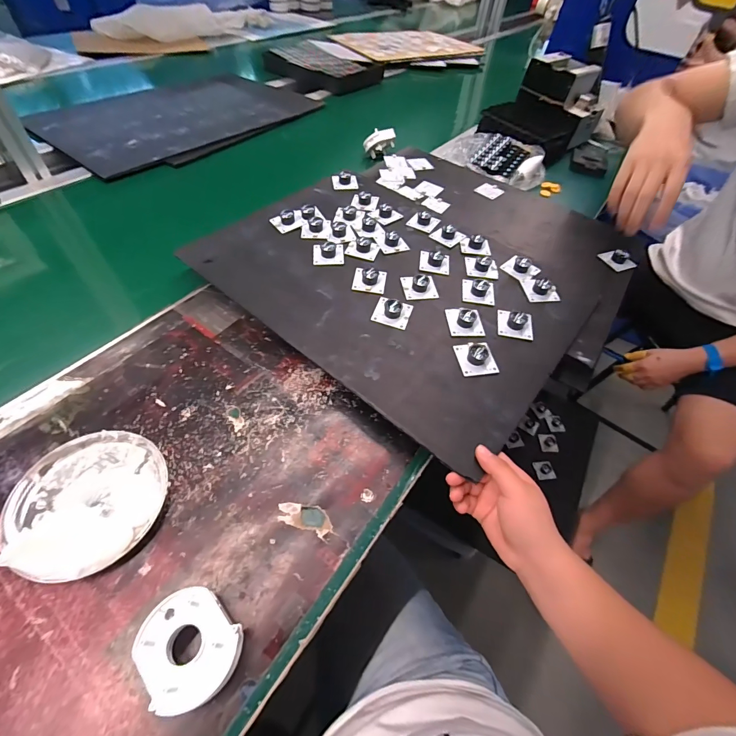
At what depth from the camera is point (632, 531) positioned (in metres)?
1.074

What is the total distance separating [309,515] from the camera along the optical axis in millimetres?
346

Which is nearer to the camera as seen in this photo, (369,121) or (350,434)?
(350,434)

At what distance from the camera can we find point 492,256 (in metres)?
0.544

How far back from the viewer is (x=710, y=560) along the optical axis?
3.439ft

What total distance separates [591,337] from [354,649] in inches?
20.11

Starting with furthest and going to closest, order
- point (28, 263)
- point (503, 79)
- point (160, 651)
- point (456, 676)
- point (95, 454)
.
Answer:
point (503, 79)
point (28, 263)
point (456, 676)
point (95, 454)
point (160, 651)

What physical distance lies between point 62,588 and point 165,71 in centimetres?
159.0

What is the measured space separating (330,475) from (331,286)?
0.801ft

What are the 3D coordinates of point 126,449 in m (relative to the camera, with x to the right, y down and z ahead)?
(-0.244, 0.082, 0.368)

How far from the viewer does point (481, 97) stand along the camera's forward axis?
1869 millimetres

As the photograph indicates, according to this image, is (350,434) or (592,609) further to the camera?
(350,434)

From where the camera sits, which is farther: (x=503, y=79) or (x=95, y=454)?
(x=503, y=79)

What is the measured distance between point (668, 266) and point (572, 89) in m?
0.494

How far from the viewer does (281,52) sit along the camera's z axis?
1105 millimetres

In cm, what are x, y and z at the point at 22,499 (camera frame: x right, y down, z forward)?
(-31.1, 11.9, 32.9)

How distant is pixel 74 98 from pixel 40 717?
150.1cm

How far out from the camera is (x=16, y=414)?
0.380m

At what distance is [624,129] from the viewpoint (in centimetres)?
62.1

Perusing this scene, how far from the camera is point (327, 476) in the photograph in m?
0.368

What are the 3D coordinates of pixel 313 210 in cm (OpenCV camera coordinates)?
(-8.4, -24.3, 56.4)

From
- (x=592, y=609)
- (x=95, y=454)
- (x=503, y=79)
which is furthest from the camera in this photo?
(x=503, y=79)

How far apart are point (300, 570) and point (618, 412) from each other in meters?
1.545
